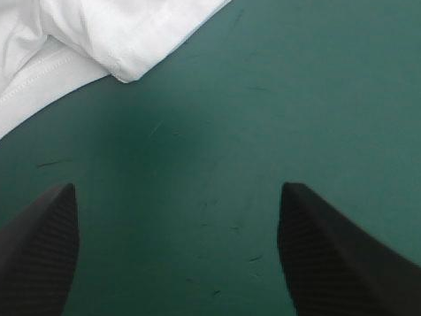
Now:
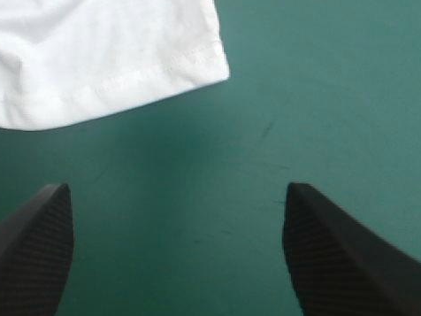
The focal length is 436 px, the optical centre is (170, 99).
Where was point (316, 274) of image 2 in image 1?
on the gripper
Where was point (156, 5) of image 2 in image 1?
out of view
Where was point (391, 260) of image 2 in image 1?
on the gripper
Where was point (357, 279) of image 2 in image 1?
on the gripper
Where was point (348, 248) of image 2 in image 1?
on the gripper
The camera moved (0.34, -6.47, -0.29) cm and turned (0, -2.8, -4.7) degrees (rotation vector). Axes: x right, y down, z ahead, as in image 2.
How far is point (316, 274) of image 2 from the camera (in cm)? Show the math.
In image 1: it moves with the camera, so can't triangulate
Depth by eye ≈ 9.9 cm
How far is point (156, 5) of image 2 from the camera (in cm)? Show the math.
In image 1: out of view, so can't triangulate
Depth by eye ≈ 25.9 cm
